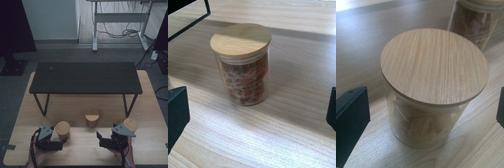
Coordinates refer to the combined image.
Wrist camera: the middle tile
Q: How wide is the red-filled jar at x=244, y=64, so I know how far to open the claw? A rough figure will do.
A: 6 cm.
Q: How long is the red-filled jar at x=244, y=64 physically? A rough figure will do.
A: 10 cm.
